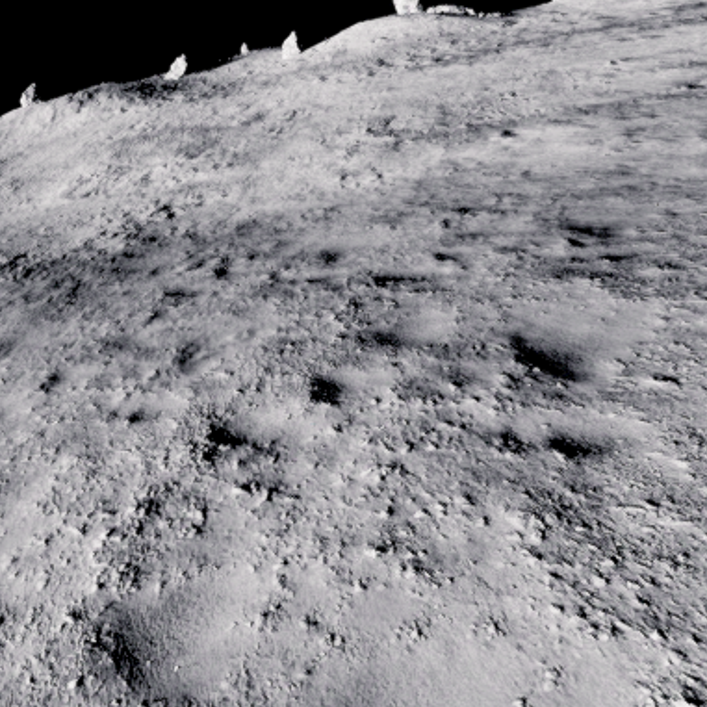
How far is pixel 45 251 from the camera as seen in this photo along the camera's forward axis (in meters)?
18.4

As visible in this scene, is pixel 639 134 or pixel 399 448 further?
pixel 639 134

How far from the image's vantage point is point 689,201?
925cm

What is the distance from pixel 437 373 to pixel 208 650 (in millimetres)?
3209

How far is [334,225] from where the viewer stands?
13092 mm

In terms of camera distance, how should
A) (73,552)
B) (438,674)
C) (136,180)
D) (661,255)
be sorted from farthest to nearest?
(136,180)
(661,255)
(73,552)
(438,674)

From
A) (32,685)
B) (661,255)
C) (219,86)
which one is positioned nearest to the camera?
(32,685)

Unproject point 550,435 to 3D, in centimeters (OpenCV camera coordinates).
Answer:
(136, 58, 436)

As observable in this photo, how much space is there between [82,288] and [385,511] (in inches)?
417

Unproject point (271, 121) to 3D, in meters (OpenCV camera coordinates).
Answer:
(-4.91, -13.42, 34.62)

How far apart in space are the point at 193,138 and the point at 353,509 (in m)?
37.8

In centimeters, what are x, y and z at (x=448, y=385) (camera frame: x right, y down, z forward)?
(80, 28, 531)

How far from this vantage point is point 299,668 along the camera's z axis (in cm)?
292

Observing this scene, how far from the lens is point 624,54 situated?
25.5 metres

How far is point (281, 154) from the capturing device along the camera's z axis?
26114mm

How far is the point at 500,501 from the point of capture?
3.79m

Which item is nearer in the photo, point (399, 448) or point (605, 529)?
point (605, 529)

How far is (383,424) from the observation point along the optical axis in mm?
4905

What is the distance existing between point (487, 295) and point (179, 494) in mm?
4278

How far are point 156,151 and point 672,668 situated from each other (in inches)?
1558

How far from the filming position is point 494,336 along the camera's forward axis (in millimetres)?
6047

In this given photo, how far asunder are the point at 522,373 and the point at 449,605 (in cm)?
258
